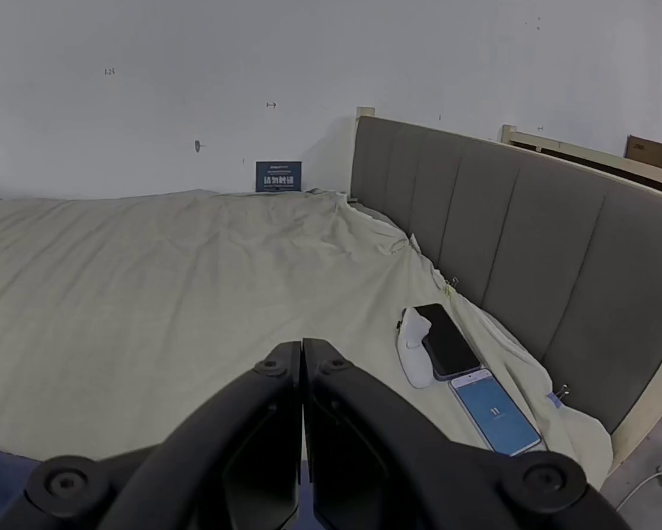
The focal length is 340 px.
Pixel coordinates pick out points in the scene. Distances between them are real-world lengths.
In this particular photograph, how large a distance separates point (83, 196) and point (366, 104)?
1174 millimetres

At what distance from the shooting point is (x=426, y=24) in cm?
110.6

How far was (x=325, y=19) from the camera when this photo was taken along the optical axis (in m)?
1.002

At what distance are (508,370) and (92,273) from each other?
0.772 metres

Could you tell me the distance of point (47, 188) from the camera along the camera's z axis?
0.978 meters

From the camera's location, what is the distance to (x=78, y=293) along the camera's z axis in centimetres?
52.4

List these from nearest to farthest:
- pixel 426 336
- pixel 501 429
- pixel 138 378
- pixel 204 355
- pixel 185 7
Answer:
pixel 501 429 < pixel 138 378 < pixel 204 355 < pixel 426 336 < pixel 185 7

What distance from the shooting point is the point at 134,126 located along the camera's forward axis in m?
0.994

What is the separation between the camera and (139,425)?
1.136ft

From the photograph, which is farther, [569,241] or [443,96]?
[443,96]

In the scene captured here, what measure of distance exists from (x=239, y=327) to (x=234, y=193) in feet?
2.483

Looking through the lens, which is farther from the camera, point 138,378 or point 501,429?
point 138,378

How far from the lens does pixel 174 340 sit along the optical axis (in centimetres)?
48.3

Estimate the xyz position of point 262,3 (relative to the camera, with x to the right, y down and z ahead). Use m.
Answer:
(-0.234, -0.901, 0.916)

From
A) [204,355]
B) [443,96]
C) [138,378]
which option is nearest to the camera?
[138,378]

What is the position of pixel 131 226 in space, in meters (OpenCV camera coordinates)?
(-0.545, -0.087, 0.819)

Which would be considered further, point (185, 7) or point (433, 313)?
point (185, 7)

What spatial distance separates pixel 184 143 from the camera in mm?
1079

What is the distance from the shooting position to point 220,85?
40.16 inches

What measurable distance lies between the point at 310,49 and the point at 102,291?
1042mm

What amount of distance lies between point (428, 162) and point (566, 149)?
2.975ft

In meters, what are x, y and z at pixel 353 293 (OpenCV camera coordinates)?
(0.041, 0.053, 0.628)

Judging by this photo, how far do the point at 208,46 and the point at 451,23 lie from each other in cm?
101.6
